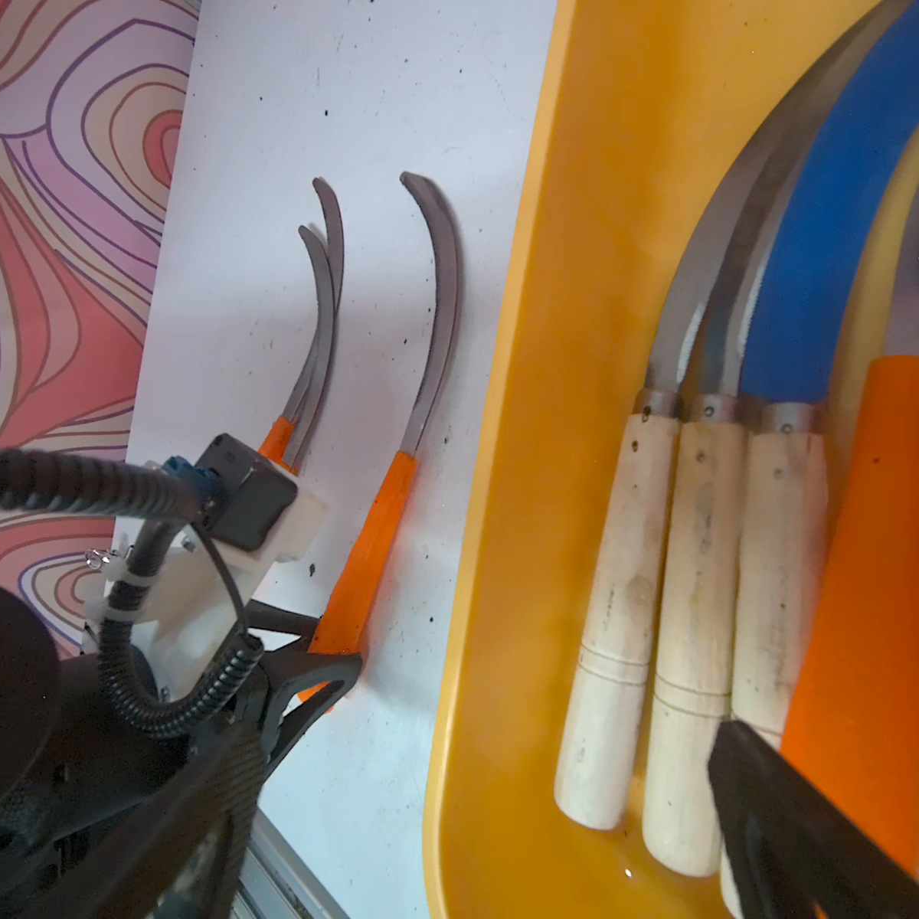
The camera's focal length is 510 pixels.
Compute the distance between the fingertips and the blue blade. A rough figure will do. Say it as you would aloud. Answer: twenty-one centimetres
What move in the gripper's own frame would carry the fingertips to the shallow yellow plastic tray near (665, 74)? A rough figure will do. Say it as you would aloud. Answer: six centimetres to the right, then twelve centimetres up, then seventeen centimetres forward
